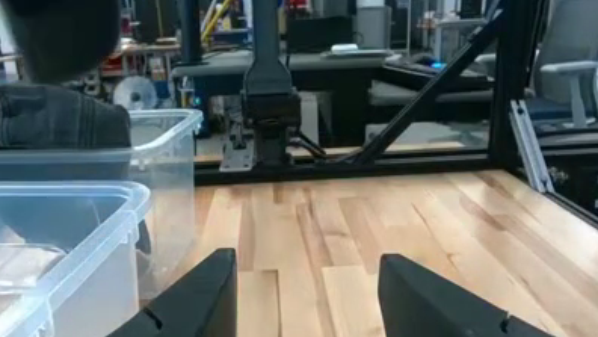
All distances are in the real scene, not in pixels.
Q1. how far between the point at [198, 71] and the point at [165, 327]
A1. About 89 cm.

Q2. Please compare the point at [343, 112] and the point at [165, 327] and say which is nearer to the camera.
A2. The point at [165, 327] is the nearer one.

Q3. From this vantage point, how far off is the point at [533, 318]?
A3. Close to 39 cm.

Q4. Along the viewing direction, how far away is the point at [198, 292]?
A4. Approximately 8 cm.

Q5. distance from the point at [198, 292] to the point at [343, 112]?
A5. Somewhere around 102 cm.

Q6. I'd like the distance from the camera to the point at [198, 71].
A6. Close to 91 cm.

Q7. What's the camera's distance to the point at [480, 109]?
A7. Close to 81 cm.

Q8. Say how far the point at [480, 109] is from the point at [533, 318].
A8. That's roughly 49 cm.

